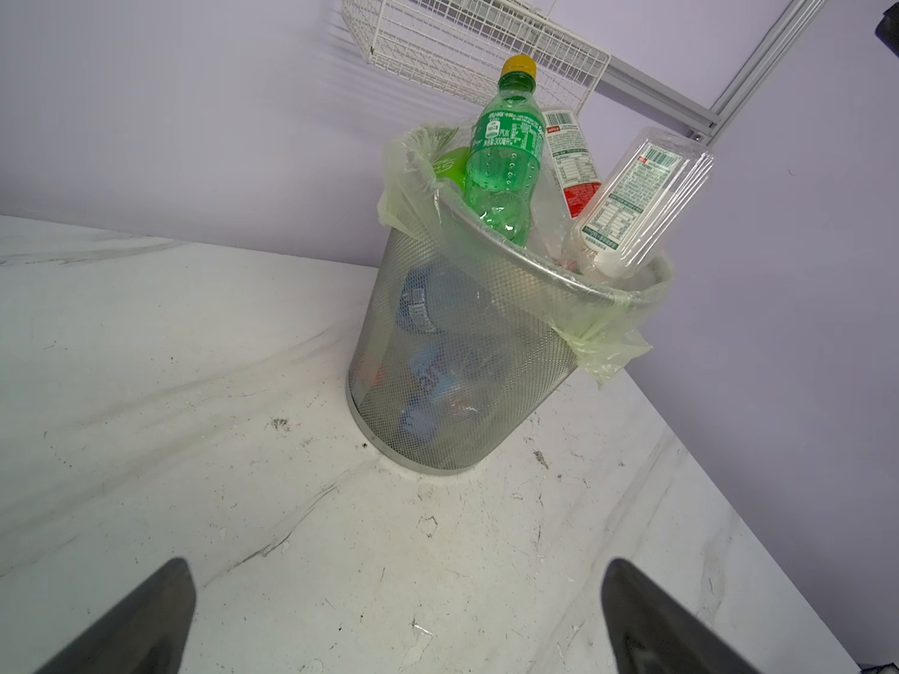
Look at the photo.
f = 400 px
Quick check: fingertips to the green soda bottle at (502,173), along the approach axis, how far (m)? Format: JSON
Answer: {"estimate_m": 0.300}
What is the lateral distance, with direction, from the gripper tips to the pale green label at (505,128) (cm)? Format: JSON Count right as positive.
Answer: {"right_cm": 9.0}
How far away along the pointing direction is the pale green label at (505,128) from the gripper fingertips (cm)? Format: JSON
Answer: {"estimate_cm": 30.6}
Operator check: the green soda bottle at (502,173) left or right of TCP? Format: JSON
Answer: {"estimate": "right"}
